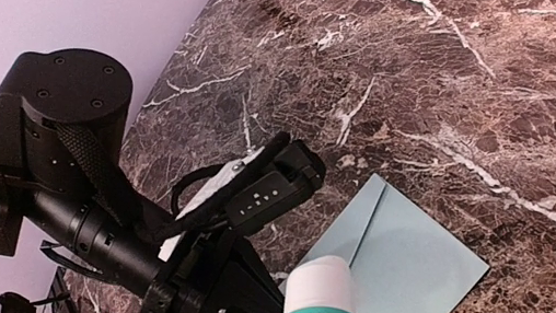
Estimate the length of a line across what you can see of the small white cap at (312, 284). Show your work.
True size ~ 1.9 cm
Endpoints: (286, 285), (351, 284)
Size in pixels = sqrt((351 - 286)**2 + (285 - 284)**2) = 65 px
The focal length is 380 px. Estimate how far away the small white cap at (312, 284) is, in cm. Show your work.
Depth = focal length * true size / size in pixels = 380 * 1.9 / 65 = 11.1 cm
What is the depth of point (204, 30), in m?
0.591
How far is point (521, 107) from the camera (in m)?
0.226
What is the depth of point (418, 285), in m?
0.224
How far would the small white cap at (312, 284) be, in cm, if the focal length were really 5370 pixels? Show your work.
Depth = focal length * true size / size in pixels = 5370 * 1.9 / 65 = 157.0 cm
